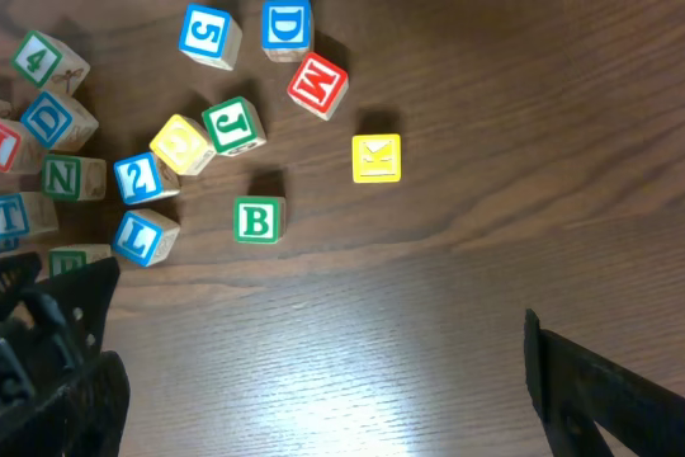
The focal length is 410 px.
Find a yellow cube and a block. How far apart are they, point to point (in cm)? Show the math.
Yellow cube: pixel (376, 147), depth ≈ 26.4 cm
Block: pixel (147, 232), depth ≈ 28.5 cm
Difference in the image plane ≈ 16.5 cm
Depth difference = 28.5 − 26.4 = 2.1 cm
Total distance = √(difference in the image plane² + depth difference²) = √(16.5² + 2.1²) = 16.6 cm
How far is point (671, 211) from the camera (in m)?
0.278
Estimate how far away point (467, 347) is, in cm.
30.2
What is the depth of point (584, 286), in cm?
28.9
